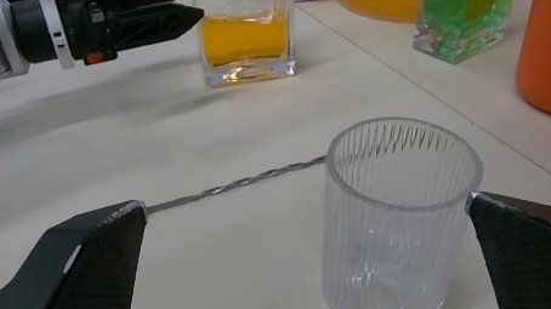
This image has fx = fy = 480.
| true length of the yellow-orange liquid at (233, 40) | 7.8 cm |
